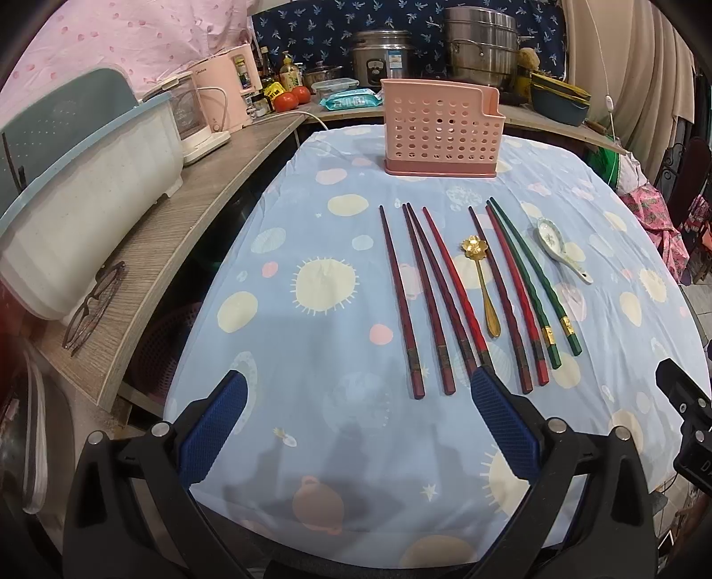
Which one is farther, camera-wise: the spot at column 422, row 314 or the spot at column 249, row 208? the spot at column 249, row 208
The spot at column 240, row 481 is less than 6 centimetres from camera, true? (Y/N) N
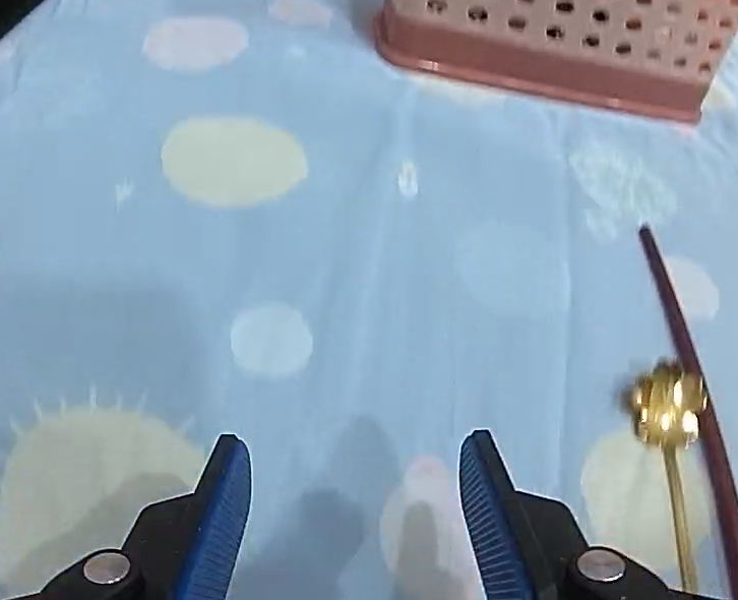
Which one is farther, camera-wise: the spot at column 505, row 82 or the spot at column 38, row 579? the spot at column 505, row 82
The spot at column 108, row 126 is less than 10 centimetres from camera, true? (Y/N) N
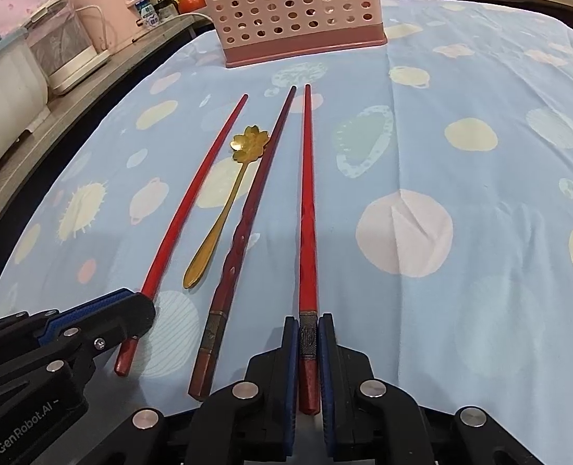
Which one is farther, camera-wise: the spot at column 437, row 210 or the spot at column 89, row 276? the spot at column 89, row 276
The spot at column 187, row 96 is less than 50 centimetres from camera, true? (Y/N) Y
